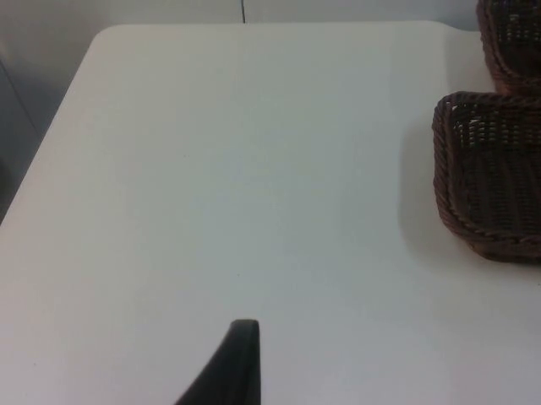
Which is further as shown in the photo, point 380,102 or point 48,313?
point 380,102

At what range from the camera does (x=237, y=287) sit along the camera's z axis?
1.532ft

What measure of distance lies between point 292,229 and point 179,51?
34.9 centimetres

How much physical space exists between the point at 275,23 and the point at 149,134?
276 mm

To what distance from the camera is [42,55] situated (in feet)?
2.686

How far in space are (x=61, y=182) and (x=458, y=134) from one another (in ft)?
1.382

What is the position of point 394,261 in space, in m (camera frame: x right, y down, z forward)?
(0.111, 0.046, 0.477)

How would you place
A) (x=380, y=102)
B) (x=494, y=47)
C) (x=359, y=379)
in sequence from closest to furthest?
(x=359, y=379), (x=494, y=47), (x=380, y=102)

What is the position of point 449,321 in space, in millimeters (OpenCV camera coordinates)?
(147, 91, 437)

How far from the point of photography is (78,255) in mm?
497

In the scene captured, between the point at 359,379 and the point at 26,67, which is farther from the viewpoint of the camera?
the point at 26,67

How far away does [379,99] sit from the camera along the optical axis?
24.83 inches

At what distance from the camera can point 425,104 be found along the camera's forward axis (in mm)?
621

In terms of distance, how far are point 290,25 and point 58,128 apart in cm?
35.0

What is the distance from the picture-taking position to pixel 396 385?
40.4 cm

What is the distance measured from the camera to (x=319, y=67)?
26.77 inches

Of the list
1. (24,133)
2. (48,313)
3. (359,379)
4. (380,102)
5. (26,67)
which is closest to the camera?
(359,379)

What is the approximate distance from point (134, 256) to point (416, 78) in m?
0.409

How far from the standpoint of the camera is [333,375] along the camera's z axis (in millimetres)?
411

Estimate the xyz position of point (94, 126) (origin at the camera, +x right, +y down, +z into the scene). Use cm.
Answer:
(-21.3, -10.2, 61.9)

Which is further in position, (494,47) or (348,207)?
(494,47)

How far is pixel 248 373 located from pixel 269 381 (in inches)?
12.58

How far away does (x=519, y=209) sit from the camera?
1.617 feet
